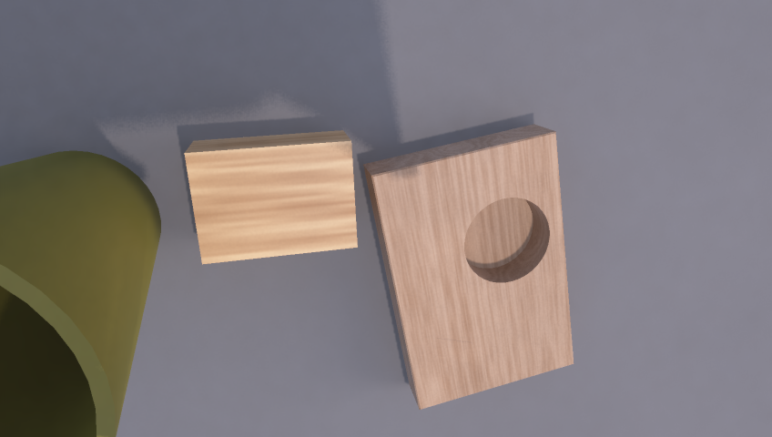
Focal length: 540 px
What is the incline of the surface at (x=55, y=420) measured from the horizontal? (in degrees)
84
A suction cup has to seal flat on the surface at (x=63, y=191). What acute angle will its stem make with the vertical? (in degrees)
84
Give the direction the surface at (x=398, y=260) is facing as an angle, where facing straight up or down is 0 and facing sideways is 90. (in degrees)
0
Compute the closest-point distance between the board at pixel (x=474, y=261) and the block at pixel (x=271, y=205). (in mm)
6
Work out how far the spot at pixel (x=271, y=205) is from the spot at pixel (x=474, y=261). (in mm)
83
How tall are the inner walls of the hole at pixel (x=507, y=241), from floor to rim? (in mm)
13
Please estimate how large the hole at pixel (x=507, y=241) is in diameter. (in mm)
33
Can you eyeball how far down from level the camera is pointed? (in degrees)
68
